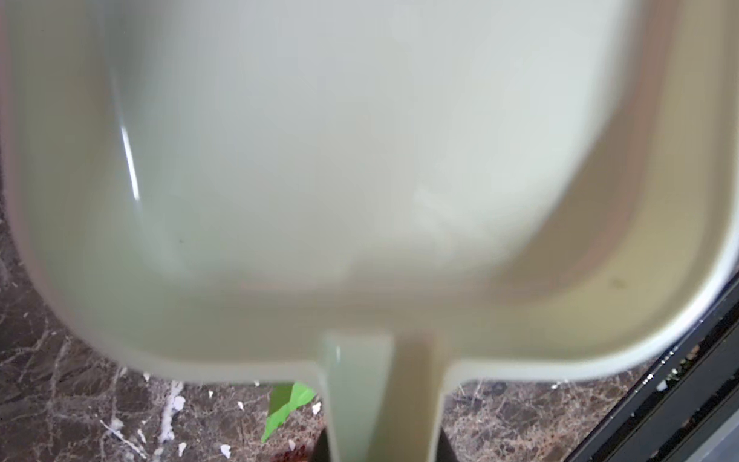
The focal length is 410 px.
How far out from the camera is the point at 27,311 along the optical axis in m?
0.199

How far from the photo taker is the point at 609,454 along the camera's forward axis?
0.232 meters

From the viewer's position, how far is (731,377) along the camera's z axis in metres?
0.219

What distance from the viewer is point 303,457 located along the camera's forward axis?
0.751ft

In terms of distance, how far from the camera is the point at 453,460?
0.081 metres

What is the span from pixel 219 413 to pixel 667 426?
9.63 inches

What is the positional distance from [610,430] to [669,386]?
0.039m

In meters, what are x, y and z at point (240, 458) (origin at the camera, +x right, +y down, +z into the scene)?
(-0.070, 0.115, 0.229)

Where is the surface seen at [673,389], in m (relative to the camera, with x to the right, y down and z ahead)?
(0.165, 0.080, 0.218)

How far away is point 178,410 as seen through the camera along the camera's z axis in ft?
0.715

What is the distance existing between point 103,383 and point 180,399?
0.038 metres

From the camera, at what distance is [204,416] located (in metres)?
0.220

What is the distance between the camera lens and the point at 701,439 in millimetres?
227

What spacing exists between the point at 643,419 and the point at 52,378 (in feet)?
1.020

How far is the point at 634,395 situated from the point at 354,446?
21.2cm

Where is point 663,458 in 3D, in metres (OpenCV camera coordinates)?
(0.169, 0.122, 0.234)

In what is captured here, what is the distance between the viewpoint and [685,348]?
20.9cm
